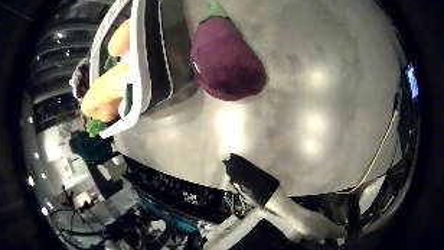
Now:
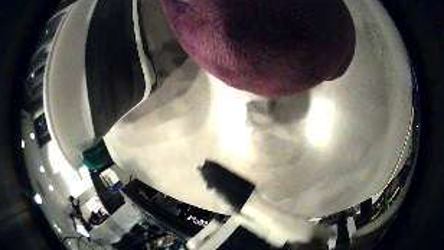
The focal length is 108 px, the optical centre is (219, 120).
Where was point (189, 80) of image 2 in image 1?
[195, 90]
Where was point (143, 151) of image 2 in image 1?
[155, 134]
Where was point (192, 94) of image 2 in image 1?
[195, 98]
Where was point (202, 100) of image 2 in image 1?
[200, 101]
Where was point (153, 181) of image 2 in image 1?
[157, 161]
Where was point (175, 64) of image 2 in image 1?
[187, 80]
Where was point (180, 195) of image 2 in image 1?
[178, 171]
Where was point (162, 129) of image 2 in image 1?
[174, 117]
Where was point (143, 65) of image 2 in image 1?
[170, 79]
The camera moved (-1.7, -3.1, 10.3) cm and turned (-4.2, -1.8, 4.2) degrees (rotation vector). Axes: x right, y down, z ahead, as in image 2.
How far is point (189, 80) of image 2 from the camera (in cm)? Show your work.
Same point in image 1: (195, 90)
Lens distortion: small
Without the rotation = (195, 90) rotated by (4.2, 1.8, -4.2) degrees = (196, 83)
Disparity in x = 196 − 189 = 7 px, too small to triangulate
Depth by eye ≈ 11.2 cm
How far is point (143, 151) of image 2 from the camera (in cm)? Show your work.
Same point in image 1: (155, 134)
Lens distortion: too large to triangulate
Depth by eye ≈ 19.7 cm
